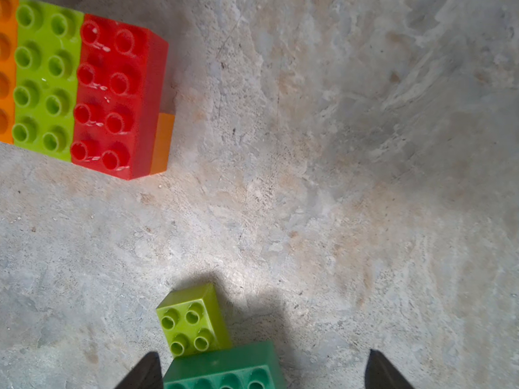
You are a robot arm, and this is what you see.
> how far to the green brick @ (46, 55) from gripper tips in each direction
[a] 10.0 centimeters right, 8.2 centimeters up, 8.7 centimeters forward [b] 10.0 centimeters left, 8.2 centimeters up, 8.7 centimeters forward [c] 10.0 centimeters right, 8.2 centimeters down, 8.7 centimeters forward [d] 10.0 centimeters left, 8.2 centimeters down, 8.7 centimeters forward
b
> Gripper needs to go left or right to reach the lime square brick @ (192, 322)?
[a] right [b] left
b
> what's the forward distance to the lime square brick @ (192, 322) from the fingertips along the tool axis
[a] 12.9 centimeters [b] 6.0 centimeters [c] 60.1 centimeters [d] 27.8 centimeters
b
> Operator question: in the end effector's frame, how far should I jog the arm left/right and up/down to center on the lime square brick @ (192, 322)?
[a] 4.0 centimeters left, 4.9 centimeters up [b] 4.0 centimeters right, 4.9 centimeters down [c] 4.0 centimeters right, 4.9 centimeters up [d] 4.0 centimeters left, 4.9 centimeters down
d
